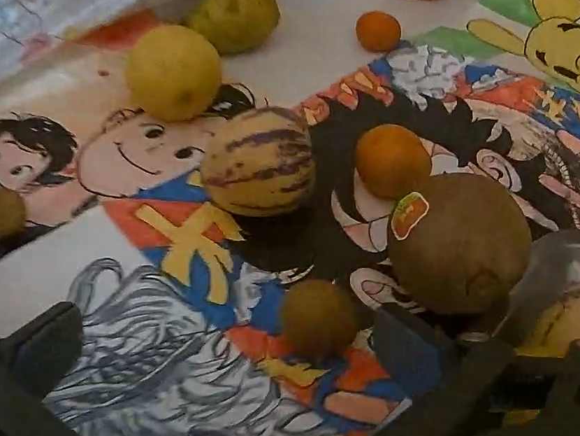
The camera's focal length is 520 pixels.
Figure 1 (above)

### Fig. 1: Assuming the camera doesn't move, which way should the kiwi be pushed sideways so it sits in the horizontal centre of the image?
left

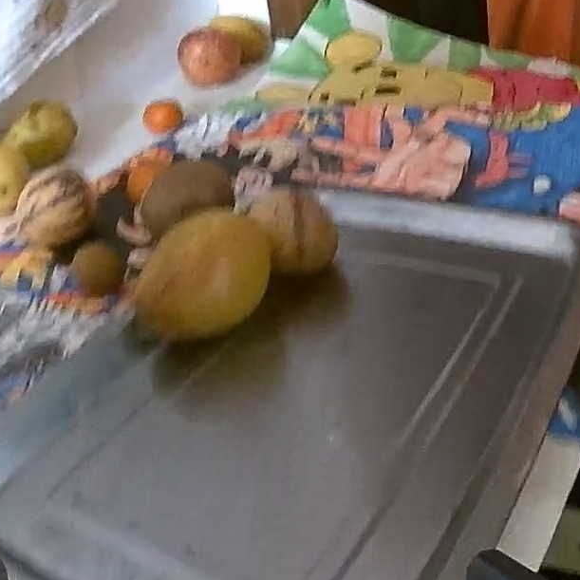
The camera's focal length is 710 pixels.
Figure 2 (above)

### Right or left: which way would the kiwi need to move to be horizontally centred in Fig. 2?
right

